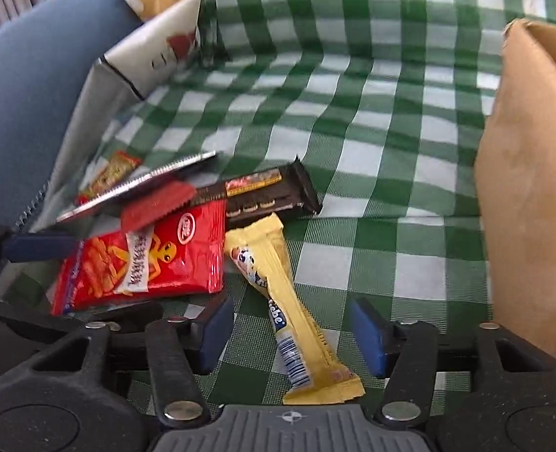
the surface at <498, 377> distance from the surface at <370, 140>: 9.1 inches.
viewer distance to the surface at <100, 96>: 12.5 inches.
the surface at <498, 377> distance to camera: 2.4 inches.
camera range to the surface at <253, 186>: 9.5 inches.
